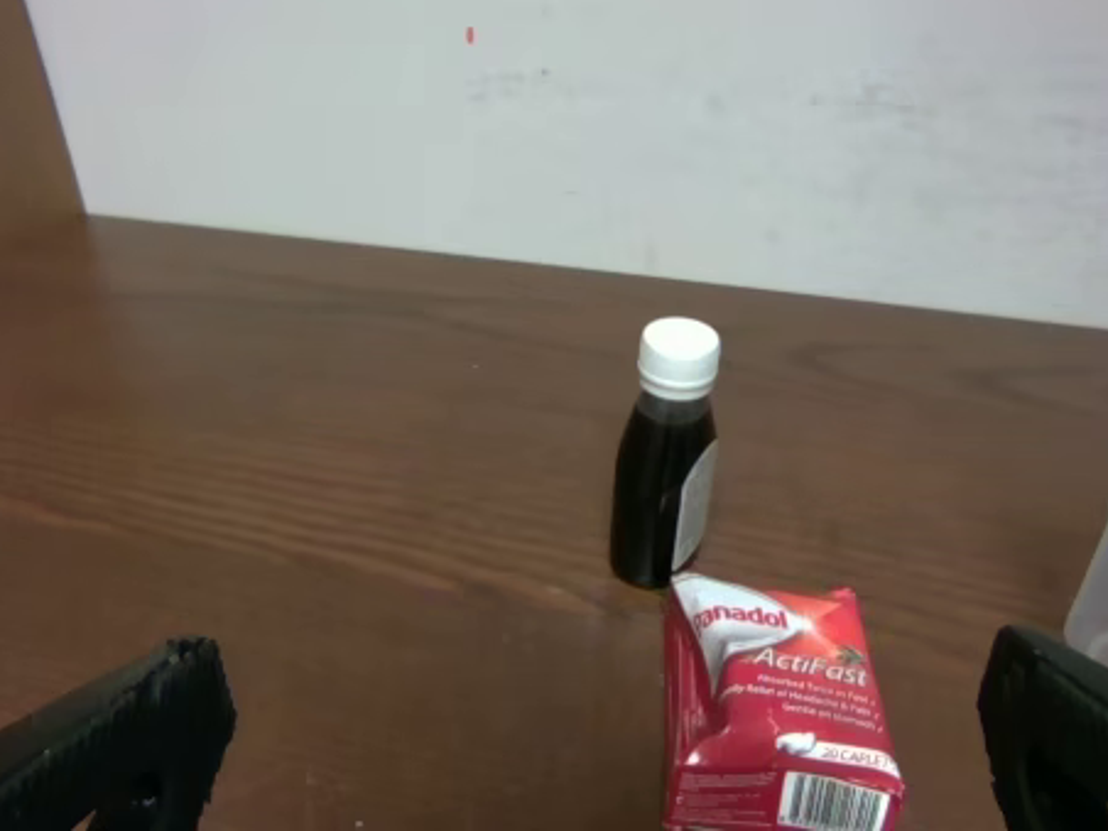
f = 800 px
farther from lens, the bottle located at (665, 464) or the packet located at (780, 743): bottle
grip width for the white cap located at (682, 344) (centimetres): 2.8
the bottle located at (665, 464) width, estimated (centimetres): 3.7
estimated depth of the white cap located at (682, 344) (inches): 11.6
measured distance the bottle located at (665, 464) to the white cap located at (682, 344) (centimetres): 4.9
